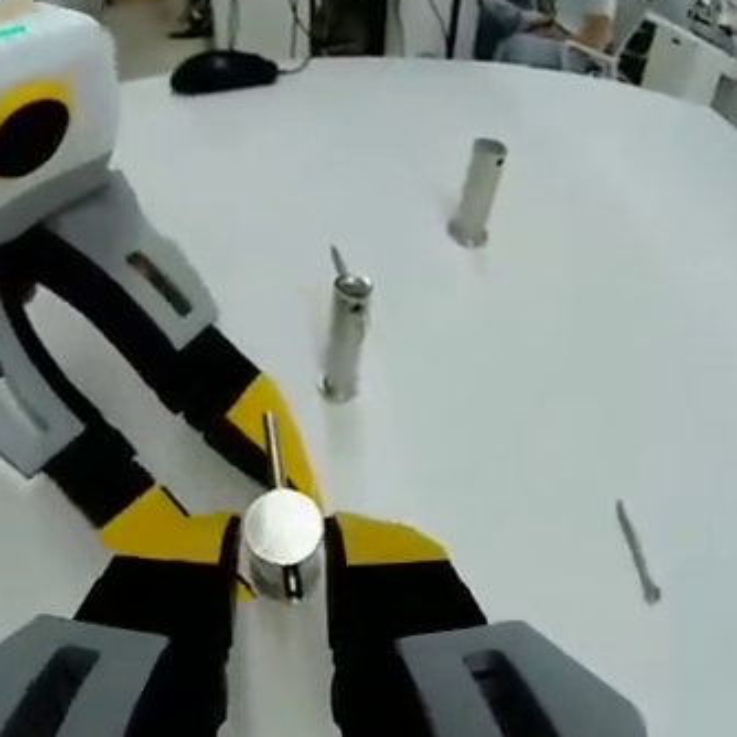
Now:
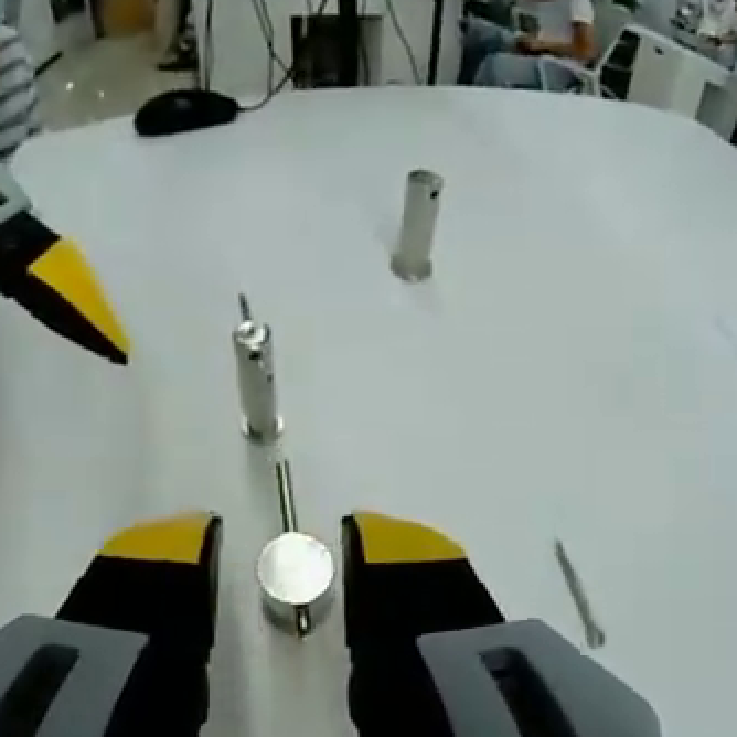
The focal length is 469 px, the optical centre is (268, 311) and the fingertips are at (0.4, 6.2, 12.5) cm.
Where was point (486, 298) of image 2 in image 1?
[538, 268]
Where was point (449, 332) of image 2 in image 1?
[502, 297]
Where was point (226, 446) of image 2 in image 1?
[303, 403]
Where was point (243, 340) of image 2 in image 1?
[345, 293]
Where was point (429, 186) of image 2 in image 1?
[495, 154]
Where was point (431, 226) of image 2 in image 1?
[492, 194]
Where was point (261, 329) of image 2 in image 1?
[361, 283]
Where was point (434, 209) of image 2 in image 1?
[497, 177]
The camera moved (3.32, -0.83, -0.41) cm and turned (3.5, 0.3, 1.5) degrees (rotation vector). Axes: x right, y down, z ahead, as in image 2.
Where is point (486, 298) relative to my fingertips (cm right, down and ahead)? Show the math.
Same point in image 1: (538, 268)
Lens distortion: too large to triangulate
Estimated depth: about 25.6 cm
Right of the camera: about 12.9 cm
Down from the camera: about -0.7 cm
Offset = (right, down, depth) - fingertips = (12.9, -0.7, 25.6) - (0.4, 6.2, 12.5) = (12.5, -6.9, 13.1) cm
Is that point where the fingertips would close? no
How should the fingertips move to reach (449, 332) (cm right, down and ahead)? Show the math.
Same point in image 1: (502, 297)
Lens distortion: too large to triangulate
Estimated depth: about 24.1 cm
Right of the camera: about 9.8 cm
Down from the camera: about 1.1 cm
Offset = (right, down, depth) - fingertips = (9.8, 1.1, 24.1) - (0.4, 6.2, 12.5) = (9.4, -5.1, 11.6) cm
Is that point where the fingertips would close? no
